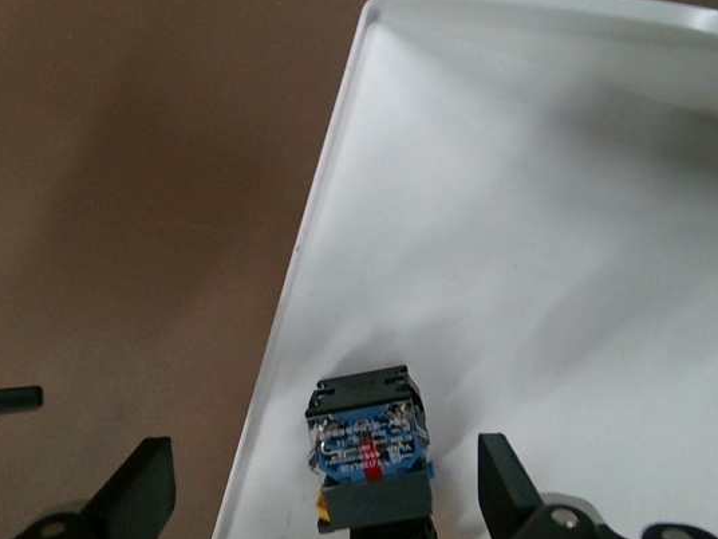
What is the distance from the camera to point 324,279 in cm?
17.8

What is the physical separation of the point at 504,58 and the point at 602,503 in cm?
16.0

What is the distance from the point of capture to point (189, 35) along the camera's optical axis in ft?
1.176

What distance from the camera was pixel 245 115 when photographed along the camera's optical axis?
1.206 feet

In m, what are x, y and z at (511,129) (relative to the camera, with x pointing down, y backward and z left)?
(-0.045, -0.166, -0.049)

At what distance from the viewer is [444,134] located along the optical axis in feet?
0.548

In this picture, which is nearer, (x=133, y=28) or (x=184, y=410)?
(x=133, y=28)

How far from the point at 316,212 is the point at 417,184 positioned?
35mm

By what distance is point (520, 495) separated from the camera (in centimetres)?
11.6

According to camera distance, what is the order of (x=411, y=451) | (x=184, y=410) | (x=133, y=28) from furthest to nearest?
(x=184, y=410) > (x=133, y=28) > (x=411, y=451)

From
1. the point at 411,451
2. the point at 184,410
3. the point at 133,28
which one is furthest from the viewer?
the point at 184,410

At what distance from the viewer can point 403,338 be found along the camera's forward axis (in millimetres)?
181

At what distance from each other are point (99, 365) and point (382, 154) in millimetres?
343

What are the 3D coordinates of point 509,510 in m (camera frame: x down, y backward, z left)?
(0.054, -0.117, -0.034)

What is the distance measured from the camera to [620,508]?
18.9 centimetres

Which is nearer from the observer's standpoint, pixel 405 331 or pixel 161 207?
pixel 405 331

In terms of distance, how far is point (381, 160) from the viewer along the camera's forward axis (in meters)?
0.169

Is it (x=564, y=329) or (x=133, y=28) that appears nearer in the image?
(x=564, y=329)

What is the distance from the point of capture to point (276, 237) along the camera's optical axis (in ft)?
1.252

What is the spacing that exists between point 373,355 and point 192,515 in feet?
1.102

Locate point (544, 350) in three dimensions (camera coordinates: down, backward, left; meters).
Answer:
(0.028, -0.180, -0.064)

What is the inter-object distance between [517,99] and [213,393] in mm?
331

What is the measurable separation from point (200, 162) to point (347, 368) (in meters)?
0.248
